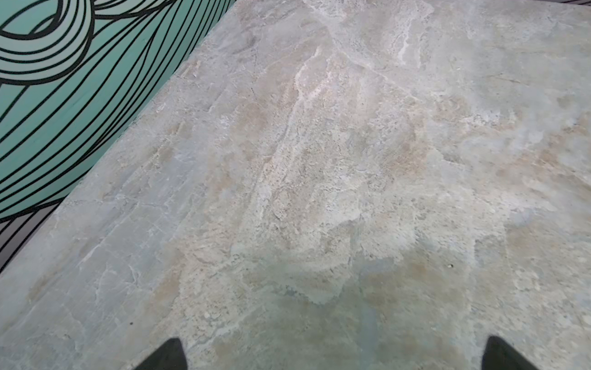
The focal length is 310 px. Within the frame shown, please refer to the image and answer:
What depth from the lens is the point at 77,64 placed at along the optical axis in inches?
10.75

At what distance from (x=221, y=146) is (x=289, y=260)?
4.04 inches

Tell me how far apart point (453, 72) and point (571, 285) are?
0.175m

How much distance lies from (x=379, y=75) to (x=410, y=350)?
202mm

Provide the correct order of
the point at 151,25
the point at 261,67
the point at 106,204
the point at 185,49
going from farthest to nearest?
1. the point at 185,49
2. the point at 151,25
3. the point at 261,67
4. the point at 106,204

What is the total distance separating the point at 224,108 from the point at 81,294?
5.89 inches

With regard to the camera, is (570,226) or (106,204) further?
(106,204)

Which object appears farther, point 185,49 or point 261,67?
point 185,49

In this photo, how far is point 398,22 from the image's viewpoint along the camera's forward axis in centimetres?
30.0

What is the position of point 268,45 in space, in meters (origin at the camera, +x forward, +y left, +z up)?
(0.304, 0.024, 0.128)

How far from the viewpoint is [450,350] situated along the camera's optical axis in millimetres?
145

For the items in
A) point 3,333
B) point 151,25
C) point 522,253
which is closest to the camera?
point 522,253

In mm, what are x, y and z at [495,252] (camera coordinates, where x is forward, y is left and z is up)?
(166, -117, -37)

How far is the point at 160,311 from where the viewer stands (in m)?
0.180

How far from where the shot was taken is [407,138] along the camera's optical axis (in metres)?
0.219

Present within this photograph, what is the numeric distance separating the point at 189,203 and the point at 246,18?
215 mm

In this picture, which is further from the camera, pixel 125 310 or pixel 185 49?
pixel 185 49

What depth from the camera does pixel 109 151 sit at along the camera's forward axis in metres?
0.251

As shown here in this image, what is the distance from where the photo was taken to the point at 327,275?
175 mm

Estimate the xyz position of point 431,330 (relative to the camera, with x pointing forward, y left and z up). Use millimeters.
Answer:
(151, -70, -69)

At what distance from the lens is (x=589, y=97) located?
217mm

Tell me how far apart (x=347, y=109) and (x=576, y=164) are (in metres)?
0.166

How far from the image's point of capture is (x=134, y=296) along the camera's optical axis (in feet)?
0.612
